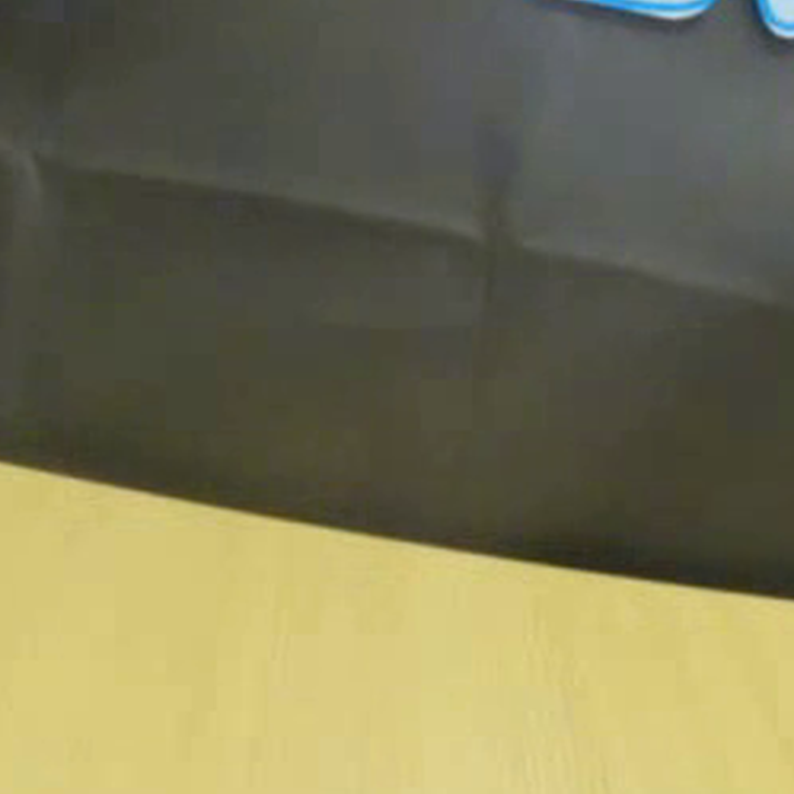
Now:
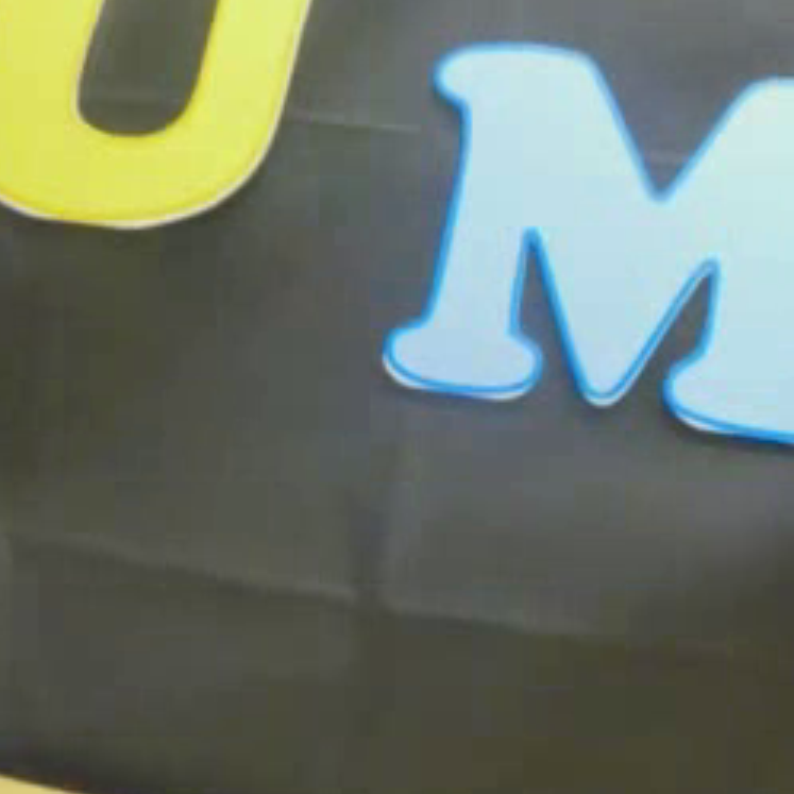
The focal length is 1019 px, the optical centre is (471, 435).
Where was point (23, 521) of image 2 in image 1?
[70, 155]
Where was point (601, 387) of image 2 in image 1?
[787, 17]
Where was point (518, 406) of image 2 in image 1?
[688, 29]
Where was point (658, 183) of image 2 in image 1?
out of view
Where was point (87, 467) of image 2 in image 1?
[156, 87]
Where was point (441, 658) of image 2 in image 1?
[571, 328]
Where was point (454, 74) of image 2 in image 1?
out of view
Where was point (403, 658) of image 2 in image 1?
[526, 326]
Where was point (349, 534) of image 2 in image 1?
[475, 173]
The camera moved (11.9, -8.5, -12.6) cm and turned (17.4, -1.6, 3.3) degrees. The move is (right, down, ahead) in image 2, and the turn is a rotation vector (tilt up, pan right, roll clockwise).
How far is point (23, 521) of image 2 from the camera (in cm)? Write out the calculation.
Match in image 1: (70, 155)
Lens distortion: too large to triangulate
Estimated depth ≈ 82.3 cm
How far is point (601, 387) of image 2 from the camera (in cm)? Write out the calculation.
Match in image 1: (787, 17)
Lens distortion: too large to triangulate
Estimated depth ≈ 84.4 cm
